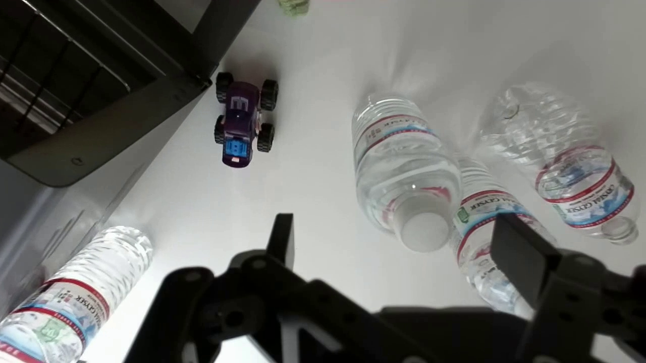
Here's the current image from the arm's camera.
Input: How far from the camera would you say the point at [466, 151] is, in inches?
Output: It's roughly 15.0 in from the lens.
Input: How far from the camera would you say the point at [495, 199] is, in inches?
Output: It's roughly 10.5 in from the lens.
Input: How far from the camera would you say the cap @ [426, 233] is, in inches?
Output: It's roughly 7.7 in from the lens.
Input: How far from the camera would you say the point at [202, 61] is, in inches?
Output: It's roughly 12.6 in from the lens.
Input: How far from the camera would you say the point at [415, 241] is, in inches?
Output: It's roughly 7.8 in from the lens.
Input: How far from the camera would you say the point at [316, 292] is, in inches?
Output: It's roughly 3.7 in from the lens.
